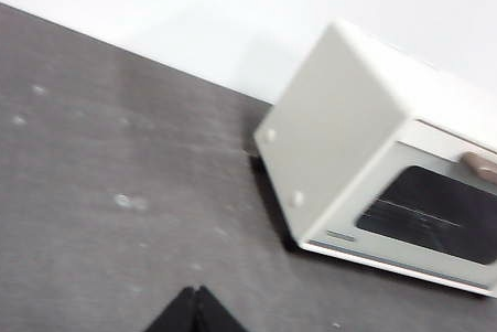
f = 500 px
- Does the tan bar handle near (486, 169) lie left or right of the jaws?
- Right
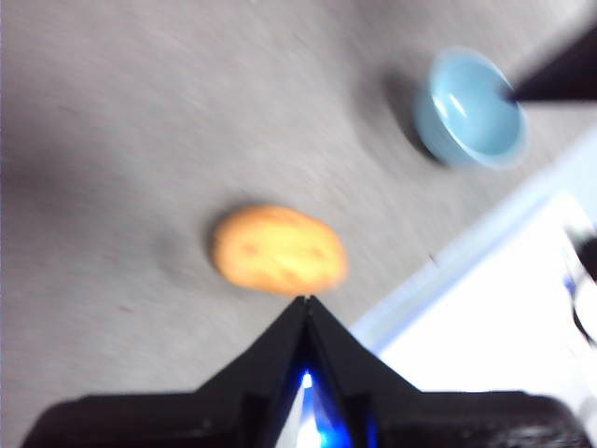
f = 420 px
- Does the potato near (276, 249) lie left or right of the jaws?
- Left
